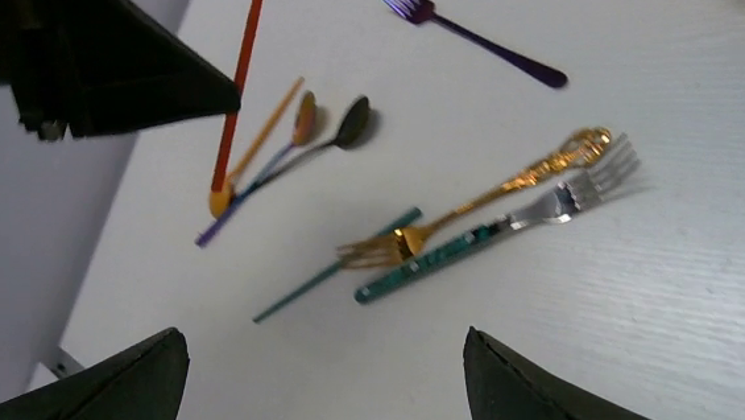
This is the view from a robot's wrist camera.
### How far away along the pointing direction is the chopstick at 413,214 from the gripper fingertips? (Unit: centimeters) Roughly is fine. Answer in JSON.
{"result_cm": 21}

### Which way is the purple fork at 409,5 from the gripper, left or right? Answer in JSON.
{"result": "right"}

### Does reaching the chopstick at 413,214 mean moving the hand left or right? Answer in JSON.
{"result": "right"}

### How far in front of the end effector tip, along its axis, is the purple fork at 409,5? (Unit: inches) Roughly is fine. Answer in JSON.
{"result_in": 16}

